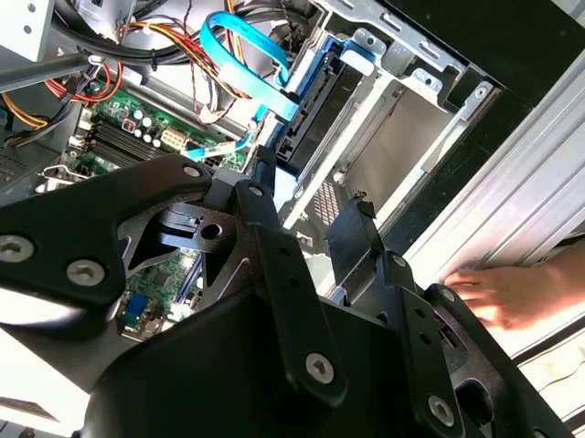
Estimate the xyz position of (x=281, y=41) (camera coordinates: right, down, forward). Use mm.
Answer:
(-8, -142, 290)

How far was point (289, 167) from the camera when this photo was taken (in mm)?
207

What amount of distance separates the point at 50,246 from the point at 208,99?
0.890 ft

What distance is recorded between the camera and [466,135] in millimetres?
177

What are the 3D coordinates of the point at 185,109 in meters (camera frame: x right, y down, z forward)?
(-0.098, -0.099, 0.334)

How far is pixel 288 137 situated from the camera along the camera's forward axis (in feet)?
0.653

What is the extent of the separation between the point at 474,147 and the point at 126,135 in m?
0.288

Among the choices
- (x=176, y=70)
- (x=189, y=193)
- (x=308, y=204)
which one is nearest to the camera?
(x=189, y=193)

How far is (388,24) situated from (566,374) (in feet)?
1.752

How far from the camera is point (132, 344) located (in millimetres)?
66

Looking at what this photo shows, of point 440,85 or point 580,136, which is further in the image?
point 580,136

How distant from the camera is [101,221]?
0.074 m

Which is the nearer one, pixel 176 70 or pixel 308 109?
pixel 308 109

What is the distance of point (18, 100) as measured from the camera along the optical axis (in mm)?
329

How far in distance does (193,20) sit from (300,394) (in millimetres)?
312

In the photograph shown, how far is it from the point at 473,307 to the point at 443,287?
33.1 centimetres

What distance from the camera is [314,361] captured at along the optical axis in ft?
0.211

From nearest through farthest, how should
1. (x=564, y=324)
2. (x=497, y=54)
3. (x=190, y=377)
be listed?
(x=190, y=377) → (x=497, y=54) → (x=564, y=324)

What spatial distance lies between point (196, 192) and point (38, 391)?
5.6cm

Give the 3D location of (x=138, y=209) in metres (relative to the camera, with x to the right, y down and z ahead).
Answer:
(-0.035, -0.002, 0.083)

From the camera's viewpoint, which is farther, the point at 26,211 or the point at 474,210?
the point at 474,210

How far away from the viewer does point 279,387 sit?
0.061 metres

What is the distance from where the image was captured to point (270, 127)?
0.201 metres
